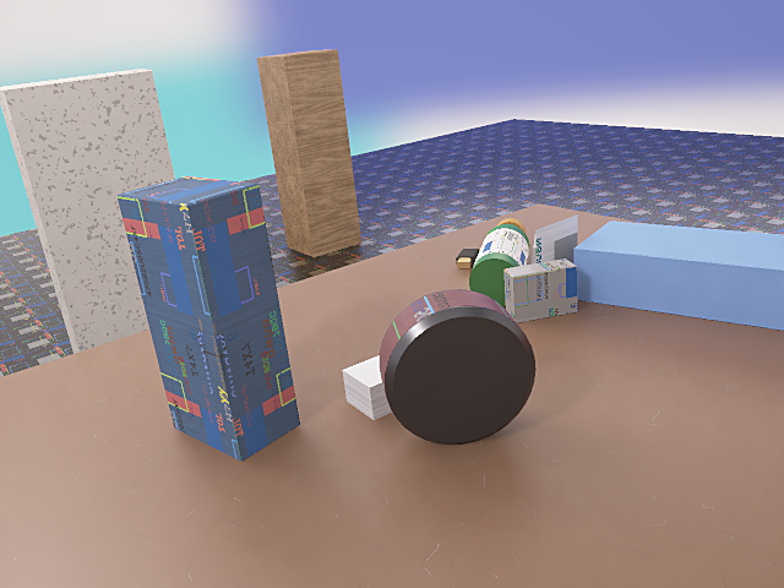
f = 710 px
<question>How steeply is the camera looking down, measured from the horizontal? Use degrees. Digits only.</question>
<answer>21</answer>
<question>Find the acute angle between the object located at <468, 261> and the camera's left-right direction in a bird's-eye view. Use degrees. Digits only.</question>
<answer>71</answer>
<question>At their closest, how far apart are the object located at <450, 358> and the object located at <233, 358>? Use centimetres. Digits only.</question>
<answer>5.7</answer>
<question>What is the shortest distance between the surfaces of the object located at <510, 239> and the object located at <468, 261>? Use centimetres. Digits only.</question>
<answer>1.2</answer>
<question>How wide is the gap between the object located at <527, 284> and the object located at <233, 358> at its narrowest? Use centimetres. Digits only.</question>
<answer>19.6</answer>
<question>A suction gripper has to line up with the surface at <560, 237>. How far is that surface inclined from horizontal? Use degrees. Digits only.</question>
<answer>90</answer>
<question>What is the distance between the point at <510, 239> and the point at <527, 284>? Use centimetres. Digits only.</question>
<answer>8.5</answer>
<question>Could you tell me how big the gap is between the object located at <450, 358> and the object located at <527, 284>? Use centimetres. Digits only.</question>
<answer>12.4</answer>
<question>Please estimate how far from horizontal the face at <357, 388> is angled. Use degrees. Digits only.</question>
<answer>89</answer>
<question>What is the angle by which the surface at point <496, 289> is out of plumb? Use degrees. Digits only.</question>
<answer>0</answer>
